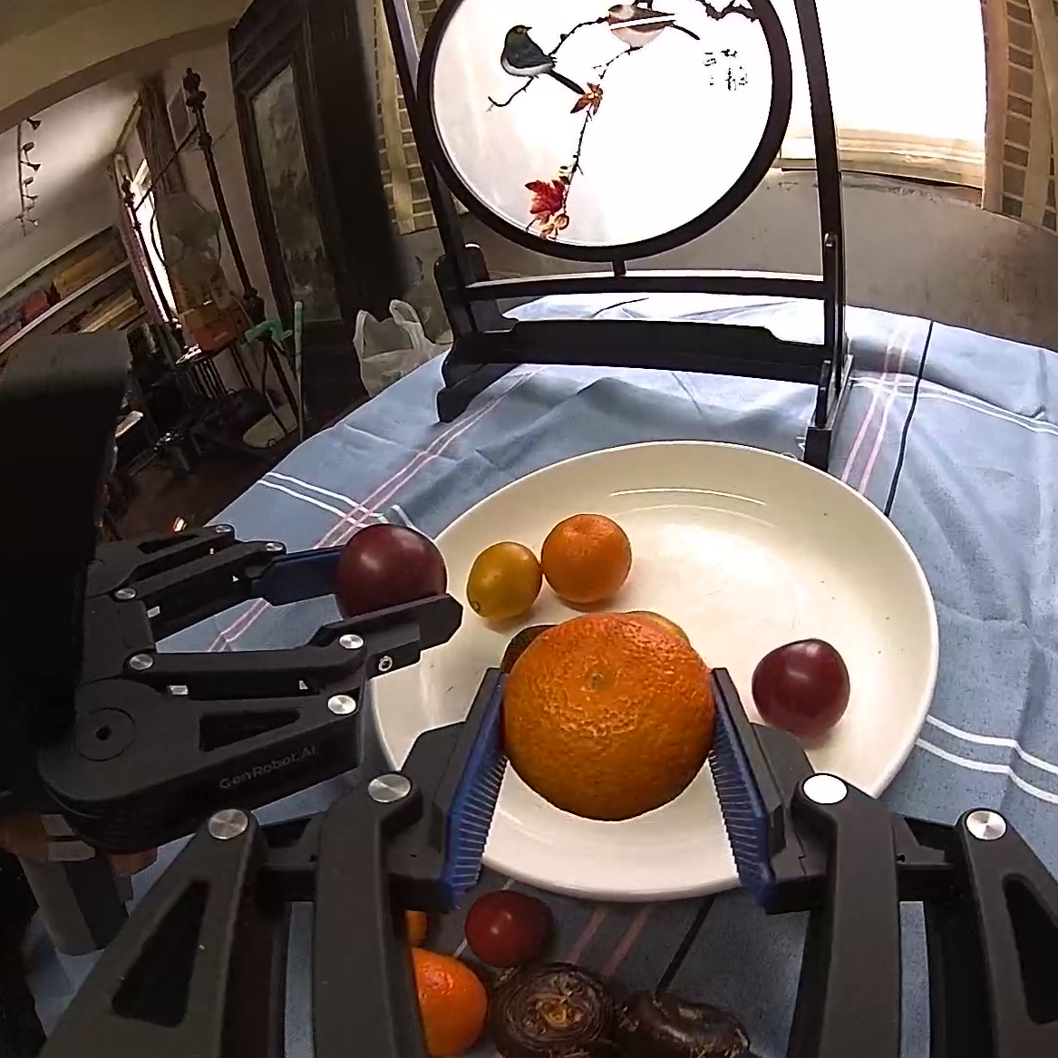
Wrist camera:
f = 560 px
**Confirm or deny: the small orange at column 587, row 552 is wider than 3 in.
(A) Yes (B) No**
(B)

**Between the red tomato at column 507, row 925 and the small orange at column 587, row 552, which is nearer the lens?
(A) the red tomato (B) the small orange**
(A)

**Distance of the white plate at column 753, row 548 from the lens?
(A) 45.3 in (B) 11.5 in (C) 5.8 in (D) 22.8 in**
(B)

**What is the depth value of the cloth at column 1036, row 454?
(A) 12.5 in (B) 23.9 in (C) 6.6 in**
(A)

